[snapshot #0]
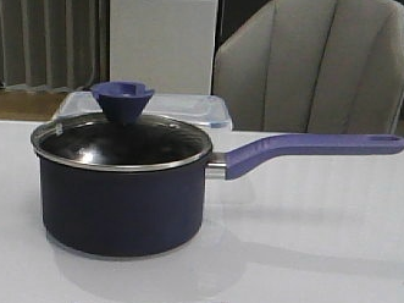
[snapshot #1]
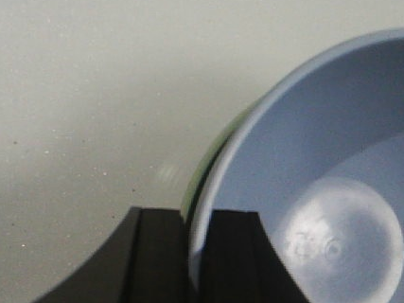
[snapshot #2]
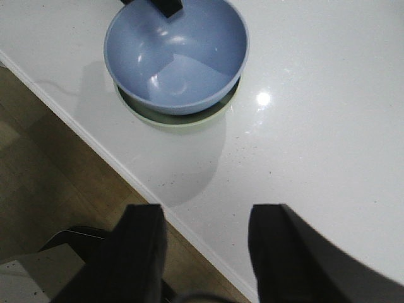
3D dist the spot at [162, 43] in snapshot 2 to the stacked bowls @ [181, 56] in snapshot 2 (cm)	2.7
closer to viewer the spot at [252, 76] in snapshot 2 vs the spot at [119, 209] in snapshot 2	spot at [252, 76] in snapshot 2
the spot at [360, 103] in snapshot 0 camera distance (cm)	150.9
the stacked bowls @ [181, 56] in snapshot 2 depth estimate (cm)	36.7
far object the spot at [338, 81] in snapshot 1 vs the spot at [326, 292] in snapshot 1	spot at [326, 292] in snapshot 1
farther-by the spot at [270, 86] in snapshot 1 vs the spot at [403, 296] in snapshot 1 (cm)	4.5
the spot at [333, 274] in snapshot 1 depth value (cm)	17.3
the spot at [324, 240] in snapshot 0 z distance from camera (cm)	60.9
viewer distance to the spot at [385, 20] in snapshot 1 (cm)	23.5
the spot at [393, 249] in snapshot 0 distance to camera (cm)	60.1
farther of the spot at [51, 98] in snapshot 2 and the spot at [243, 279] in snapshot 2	spot at [51, 98] in snapshot 2
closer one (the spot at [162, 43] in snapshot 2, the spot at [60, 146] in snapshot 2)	spot at [162, 43] in snapshot 2
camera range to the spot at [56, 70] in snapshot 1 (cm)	20.2
